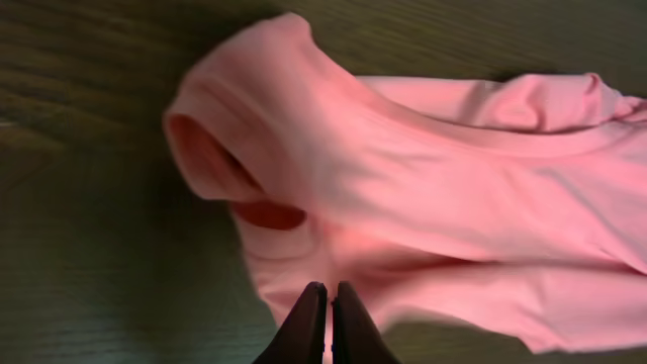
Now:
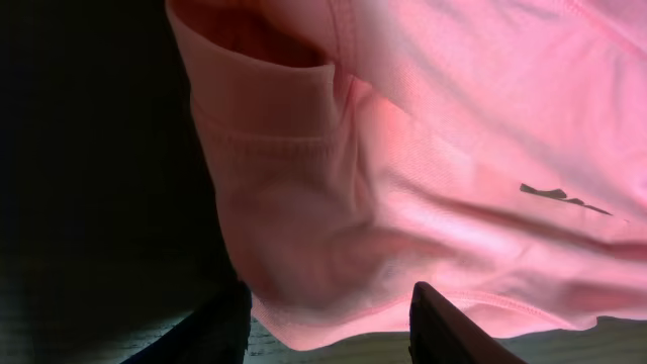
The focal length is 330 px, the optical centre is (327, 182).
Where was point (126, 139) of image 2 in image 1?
[215, 271]
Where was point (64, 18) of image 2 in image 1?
[189, 221]
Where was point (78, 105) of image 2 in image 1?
[194, 259]
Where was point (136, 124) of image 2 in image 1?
[220, 263]
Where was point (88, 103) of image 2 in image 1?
[198, 257]
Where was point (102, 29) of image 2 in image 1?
[204, 222]
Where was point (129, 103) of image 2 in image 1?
[216, 253]
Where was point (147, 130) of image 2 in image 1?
[224, 265]
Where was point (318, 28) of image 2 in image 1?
[304, 199]
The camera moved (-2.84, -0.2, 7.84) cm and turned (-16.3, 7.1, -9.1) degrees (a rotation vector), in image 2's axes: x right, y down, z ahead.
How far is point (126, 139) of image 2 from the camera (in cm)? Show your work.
Same point in image 1: (215, 271)
Lens distortion: small
With the camera's turn undone = (215, 271) rotated by (16.3, -7.1, 9.1) degrees = (165, 155)
Parallax in x = 165 − 126 = 39 px
Pixels from centre = 165 − 327 = -162 px
Depth = (focal length × move right − pixels from centre × move ahead) / parallax = (330 × (-2.84) − (-162) × 7.84) / 39 = (-937.2 − (-1270.08)) / 39 = 332.88 / 39 = 8.5 cm
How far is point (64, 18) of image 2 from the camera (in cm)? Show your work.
Same point in image 1: (189, 221)
Lens distortion: small
With the camera's turn undone = (189, 221) rotated by (16.3, -7.1, 9.1) degrees = (138, 98)
Parallax in y = 98 − 18 = 80 px
Pixels from centre = 98 − 182 = -84 px
Depth = (focal length × move down − pixels from centre × move ahead) / parallax = (330 × (-0.2) − (-84) × 7.84) / 80 = (-66 − (-658.56)) / 80 = 592.56 / 80 = 7.4 cm
